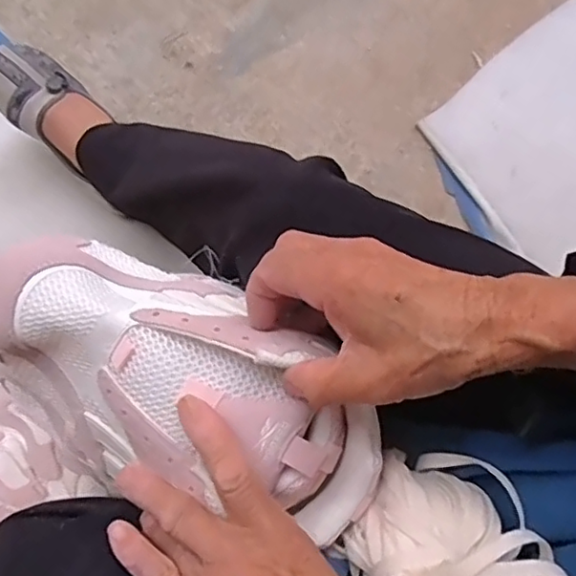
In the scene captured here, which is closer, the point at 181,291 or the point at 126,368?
the point at 126,368

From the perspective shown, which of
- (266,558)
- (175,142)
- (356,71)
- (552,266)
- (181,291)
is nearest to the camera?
(266,558)

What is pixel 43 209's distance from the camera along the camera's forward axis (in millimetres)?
747

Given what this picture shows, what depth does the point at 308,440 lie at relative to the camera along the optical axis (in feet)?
1.064

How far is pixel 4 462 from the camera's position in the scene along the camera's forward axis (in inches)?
20.88

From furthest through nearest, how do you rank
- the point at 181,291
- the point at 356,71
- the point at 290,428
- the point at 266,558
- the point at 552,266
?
1. the point at 356,71
2. the point at 552,266
3. the point at 181,291
4. the point at 290,428
5. the point at 266,558

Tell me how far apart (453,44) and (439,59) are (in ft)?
0.096

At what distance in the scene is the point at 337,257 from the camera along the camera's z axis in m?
0.287

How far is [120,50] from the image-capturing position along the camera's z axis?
2.670 feet

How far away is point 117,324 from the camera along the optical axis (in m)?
0.318

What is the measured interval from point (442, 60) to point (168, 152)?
1.500 feet

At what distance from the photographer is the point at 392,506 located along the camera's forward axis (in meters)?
0.321

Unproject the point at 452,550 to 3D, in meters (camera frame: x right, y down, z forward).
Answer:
(0.081, 0.129, 0.305)

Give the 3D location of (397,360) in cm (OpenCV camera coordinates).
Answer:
(4.7, 3.1, 26.6)

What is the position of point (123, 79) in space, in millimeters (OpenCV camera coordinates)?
(-215, -272, 799)

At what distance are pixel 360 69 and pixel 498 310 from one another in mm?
633

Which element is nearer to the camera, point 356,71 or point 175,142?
point 175,142

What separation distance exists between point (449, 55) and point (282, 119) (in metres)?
0.242

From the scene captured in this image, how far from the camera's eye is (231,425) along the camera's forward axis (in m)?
0.309

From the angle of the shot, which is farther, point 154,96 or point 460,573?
point 154,96

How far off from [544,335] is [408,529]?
0.126 meters

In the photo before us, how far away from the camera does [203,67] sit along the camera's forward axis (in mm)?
812

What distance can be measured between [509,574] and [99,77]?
74.2 cm
